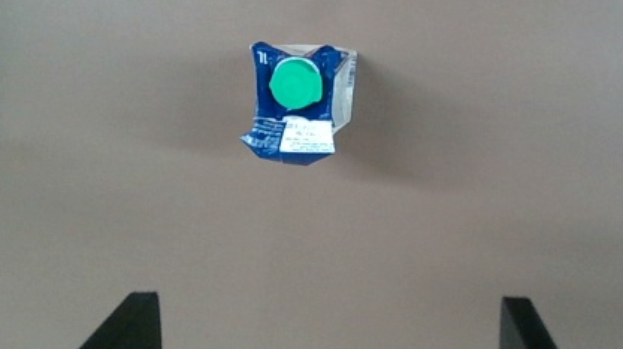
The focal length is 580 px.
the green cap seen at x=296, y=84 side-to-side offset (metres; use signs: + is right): -0.04
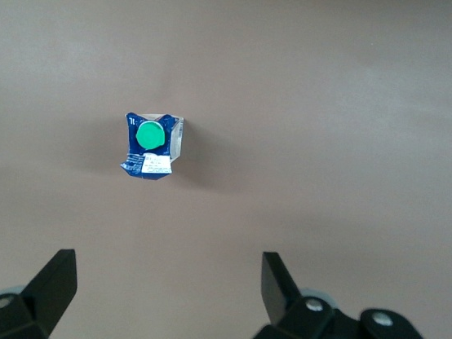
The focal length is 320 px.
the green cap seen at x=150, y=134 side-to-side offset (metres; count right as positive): -0.04
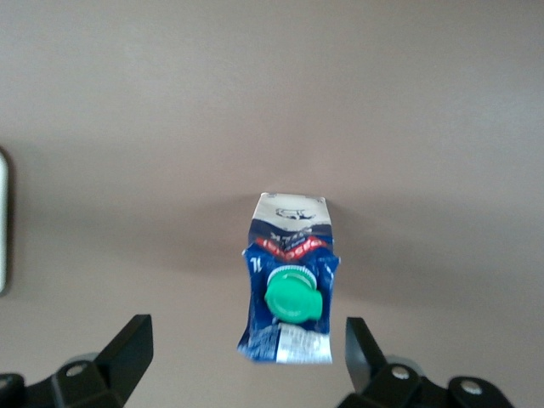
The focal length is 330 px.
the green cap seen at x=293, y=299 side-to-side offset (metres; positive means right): 0.02
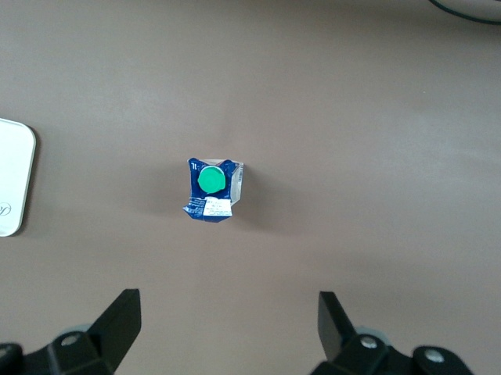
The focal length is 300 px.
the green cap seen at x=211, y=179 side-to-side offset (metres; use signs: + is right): -0.04
